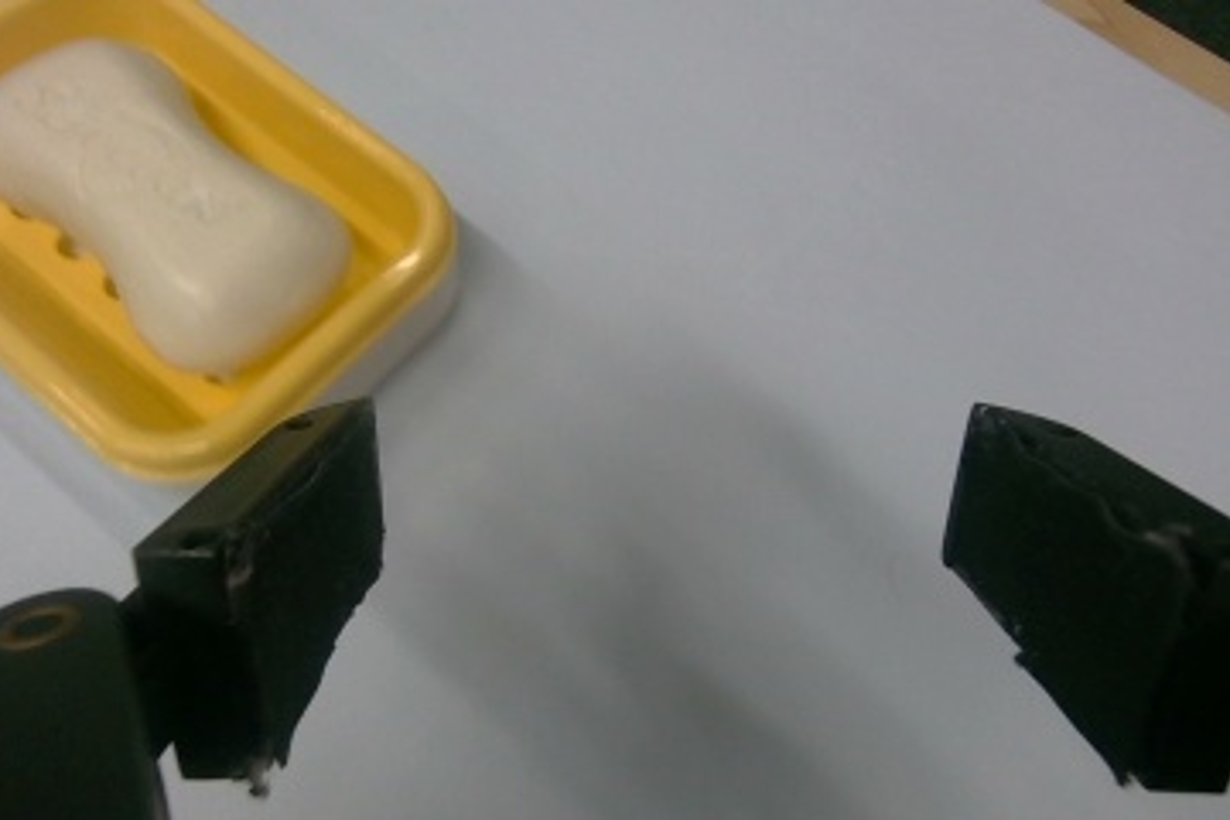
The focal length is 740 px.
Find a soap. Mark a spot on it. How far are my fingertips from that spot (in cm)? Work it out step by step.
Where the fingertips would meet: at (647, 466), depth: about 11.2 cm
Soap: at (148, 196), depth: about 15.8 cm
Forward = object depth - fingertip depth = 15.8 - 11.2 = 4.6 cm
Right of the fingertips: about -10.3 cm
Down from the fingertips: about -5.4 cm
Distance = sqrt(forward^2 + right^2 + down^2) = sqrt(4.6^2 + (-10.3)^2 + (-5.4)^2) = 12.5 cm
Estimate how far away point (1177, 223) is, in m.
0.252
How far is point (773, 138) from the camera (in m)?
0.243
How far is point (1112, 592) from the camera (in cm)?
6.9
